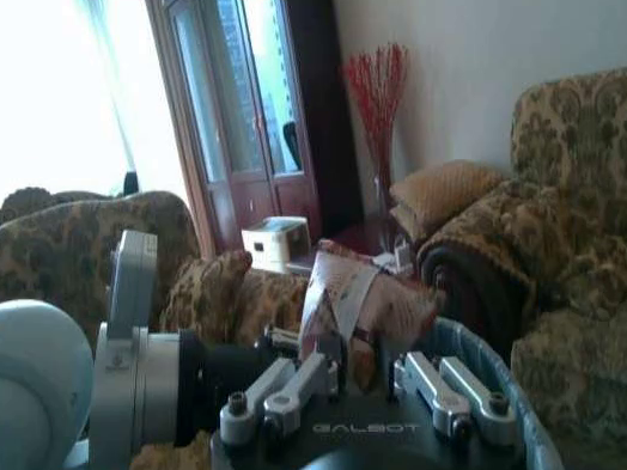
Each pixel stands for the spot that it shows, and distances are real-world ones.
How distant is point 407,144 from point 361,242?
24.59 inches

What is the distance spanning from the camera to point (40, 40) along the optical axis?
127.48 inches

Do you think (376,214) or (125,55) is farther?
(125,55)

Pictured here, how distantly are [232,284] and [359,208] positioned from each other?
5.221 feet

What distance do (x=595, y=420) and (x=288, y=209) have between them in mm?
2004

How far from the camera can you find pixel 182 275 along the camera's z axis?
1.48 meters

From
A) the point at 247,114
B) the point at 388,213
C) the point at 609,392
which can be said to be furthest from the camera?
the point at 247,114

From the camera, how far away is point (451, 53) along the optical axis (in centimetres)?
205.5

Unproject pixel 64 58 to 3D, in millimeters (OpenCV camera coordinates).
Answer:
(-2095, -1119, 3338)

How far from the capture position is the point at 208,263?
138.7 cm

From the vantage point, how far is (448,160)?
2.20 meters

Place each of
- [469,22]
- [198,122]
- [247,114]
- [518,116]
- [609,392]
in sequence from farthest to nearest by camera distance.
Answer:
1. [198,122]
2. [247,114]
3. [469,22]
4. [518,116]
5. [609,392]

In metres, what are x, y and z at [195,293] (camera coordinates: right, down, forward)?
(-0.395, 0.146, 1.333)

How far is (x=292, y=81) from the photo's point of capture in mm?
2374

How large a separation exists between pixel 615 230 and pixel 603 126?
0.958ft

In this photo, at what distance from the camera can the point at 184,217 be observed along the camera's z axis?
5.405 feet

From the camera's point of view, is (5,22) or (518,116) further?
(5,22)

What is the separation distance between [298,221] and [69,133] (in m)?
2.28

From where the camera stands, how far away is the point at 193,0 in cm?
296.1

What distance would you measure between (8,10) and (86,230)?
264.1 cm

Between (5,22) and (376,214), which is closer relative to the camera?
(376,214)

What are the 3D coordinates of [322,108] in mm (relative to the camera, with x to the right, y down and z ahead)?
(59, -611, 2480)

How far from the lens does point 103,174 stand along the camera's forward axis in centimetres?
355.3
